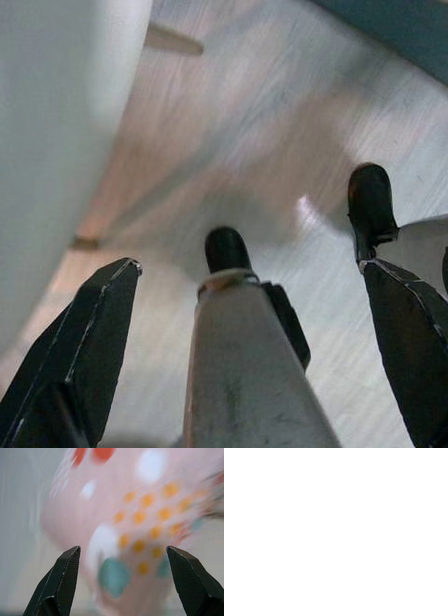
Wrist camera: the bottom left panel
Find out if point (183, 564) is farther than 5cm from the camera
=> yes
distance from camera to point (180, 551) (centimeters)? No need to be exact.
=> 10cm
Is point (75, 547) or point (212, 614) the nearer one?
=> point (212, 614)
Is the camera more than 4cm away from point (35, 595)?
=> yes
